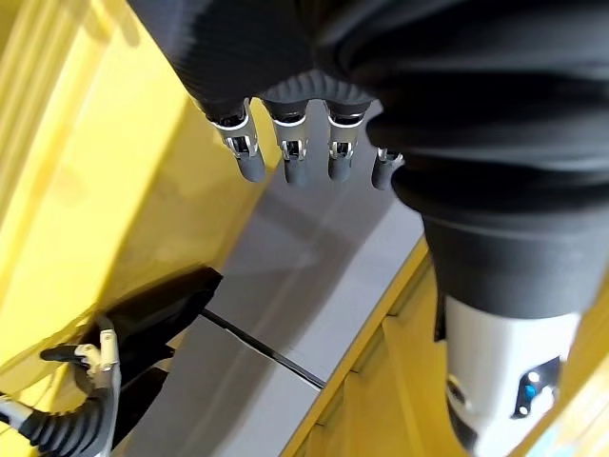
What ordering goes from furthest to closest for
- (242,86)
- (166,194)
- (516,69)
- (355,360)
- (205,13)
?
(355,360)
(166,194)
(242,86)
(205,13)
(516,69)

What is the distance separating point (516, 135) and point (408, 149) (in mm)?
18

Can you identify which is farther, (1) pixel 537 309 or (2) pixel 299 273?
(2) pixel 299 273

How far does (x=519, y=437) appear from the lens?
0.064 metres

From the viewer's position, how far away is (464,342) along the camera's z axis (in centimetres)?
6.3

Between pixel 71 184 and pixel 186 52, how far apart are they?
6.79 inches

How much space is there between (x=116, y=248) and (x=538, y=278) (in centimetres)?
31.3

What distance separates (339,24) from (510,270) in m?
0.052

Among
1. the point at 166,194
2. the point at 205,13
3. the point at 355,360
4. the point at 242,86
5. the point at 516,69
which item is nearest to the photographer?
the point at 516,69

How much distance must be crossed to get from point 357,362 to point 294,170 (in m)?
0.450

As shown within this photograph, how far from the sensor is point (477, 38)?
0.137ft

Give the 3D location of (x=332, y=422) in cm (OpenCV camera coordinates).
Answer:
(3.8, 31.1, 52.7)

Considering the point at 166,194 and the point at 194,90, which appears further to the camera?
the point at 166,194

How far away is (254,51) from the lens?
7.6cm

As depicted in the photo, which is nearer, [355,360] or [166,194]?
[166,194]

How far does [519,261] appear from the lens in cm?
5.0

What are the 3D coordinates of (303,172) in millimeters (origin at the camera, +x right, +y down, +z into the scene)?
(-5, -47, 190)

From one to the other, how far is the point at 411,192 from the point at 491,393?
0.045m

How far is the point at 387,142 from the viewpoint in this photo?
0.061m

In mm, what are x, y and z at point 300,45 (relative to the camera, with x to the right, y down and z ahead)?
(-3, -49, 73)

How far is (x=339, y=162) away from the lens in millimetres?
185

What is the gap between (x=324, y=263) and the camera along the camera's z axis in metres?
0.748

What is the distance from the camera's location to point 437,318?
0.230ft
